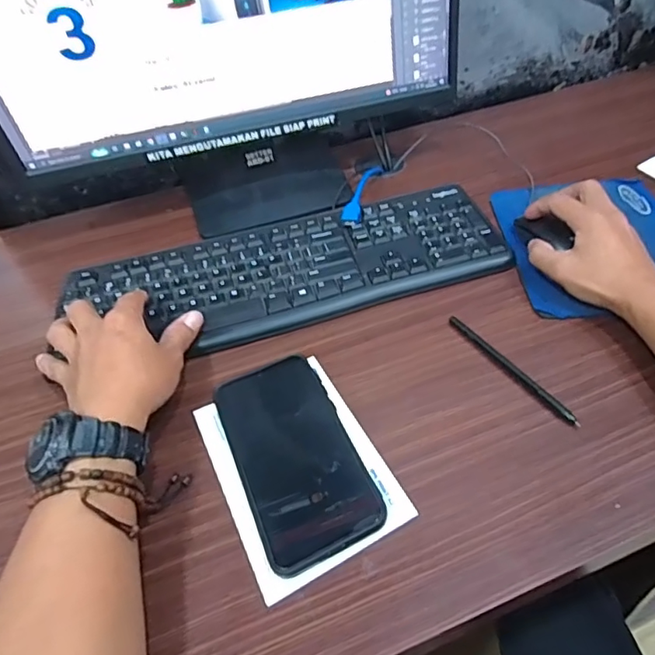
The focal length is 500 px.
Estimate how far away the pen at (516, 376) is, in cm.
40.9
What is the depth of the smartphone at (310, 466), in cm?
36.6
